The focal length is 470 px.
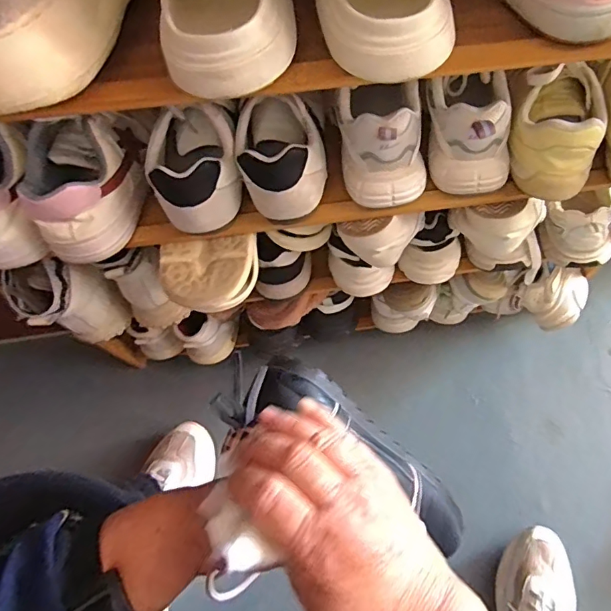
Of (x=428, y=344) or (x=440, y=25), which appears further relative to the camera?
(x=428, y=344)

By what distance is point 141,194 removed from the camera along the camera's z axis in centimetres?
51.9

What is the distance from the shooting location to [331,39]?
307 mm

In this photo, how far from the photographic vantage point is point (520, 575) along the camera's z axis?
0.664 m

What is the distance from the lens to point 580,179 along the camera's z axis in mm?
419

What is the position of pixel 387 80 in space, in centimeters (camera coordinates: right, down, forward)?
(5.7, -15.6, 29.8)

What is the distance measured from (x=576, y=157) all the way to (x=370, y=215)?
0.705 feet

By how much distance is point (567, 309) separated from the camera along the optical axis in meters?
0.681

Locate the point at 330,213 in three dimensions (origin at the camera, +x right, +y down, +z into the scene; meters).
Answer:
(0.029, -0.100, 0.491)

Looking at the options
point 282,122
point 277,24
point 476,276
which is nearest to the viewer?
point 277,24

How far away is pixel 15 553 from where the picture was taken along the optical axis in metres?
0.333

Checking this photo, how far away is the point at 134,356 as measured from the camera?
90.6 cm

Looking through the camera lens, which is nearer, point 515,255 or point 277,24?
point 277,24

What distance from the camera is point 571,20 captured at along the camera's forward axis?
27.5 centimetres

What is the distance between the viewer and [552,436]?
746 mm

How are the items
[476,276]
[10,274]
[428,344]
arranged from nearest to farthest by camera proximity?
[10,274], [476,276], [428,344]

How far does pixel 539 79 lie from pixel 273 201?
0.288m

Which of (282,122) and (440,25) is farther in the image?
(282,122)

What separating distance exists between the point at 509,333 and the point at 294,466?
63.4 centimetres

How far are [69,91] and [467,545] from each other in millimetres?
765

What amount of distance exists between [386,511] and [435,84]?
1.223 feet

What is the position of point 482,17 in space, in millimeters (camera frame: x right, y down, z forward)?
(139, -227, 320)

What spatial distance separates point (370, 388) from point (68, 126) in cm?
58.8
